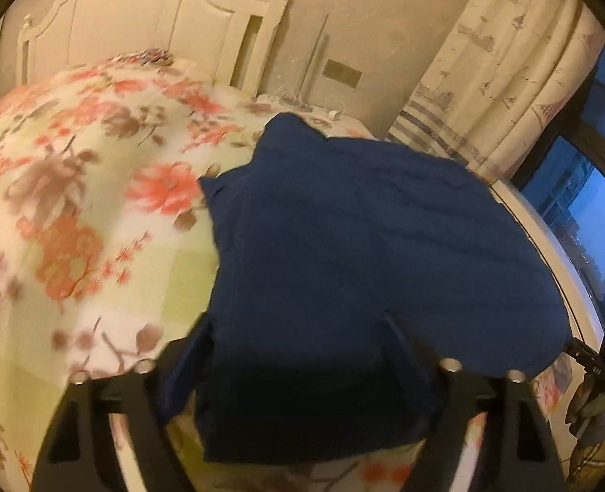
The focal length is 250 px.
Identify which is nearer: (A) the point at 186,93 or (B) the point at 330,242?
(B) the point at 330,242

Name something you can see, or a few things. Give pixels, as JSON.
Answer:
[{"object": "navy jacket", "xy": [360, 247]}, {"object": "headboard", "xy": [201, 26]}]

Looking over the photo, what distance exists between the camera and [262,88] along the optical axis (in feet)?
3.239

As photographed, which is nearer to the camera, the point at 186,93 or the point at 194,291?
the point at 194,291

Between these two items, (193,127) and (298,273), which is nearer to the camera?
(298,273)

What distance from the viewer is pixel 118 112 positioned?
0.192 meters

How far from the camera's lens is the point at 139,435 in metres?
0.039

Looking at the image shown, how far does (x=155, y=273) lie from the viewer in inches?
5.71

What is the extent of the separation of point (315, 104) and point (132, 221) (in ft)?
3.766

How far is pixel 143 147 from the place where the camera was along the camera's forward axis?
0.204 meters

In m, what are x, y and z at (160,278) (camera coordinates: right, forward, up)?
(-0.093, 0.145, -0.021)

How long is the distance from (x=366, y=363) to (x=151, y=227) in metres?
0.171

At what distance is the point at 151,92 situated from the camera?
9.83 inches

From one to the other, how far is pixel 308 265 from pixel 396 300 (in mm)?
52

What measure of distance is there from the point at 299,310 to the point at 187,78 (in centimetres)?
43.4

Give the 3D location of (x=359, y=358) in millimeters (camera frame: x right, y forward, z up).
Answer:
(26, 103, -51)

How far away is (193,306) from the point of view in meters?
0.141

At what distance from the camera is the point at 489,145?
1.789 feet
